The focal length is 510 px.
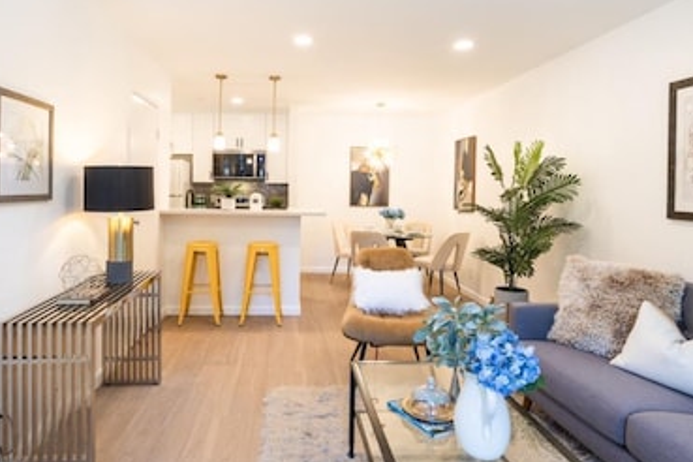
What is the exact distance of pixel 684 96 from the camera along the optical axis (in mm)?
2983

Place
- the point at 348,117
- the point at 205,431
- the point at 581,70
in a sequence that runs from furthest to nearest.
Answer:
the point at 348,117 → the point at 581,70 → the point at 205,431

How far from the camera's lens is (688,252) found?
119 inches

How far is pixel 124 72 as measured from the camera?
3726 mm

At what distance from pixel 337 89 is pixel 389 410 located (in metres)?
4.44

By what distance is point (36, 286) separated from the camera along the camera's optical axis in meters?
2.51

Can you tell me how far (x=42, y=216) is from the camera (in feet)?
8.39

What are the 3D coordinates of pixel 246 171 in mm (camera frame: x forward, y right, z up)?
(7837, -1542, 927)

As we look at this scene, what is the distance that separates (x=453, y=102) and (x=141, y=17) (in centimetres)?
431

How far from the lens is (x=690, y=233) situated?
119 inches

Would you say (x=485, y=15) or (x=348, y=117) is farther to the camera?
(x=348, y=117)

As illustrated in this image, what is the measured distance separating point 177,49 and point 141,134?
2.60 ft

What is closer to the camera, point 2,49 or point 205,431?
point 2,49

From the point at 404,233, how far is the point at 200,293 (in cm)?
288

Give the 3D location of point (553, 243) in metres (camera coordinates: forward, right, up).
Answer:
(4.31, 1.74, -0.09)

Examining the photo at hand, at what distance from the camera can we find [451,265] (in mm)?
6293

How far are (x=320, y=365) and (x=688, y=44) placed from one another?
316 cm

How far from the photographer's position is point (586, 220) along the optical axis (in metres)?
3.99

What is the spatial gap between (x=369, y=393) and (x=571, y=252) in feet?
8.59

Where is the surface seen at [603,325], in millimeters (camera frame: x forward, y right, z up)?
(2752, 1370, -500)

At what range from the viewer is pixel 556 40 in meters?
3.88

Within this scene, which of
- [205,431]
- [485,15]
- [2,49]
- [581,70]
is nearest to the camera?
[2,49]

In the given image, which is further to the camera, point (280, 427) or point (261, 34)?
point (261, 34)
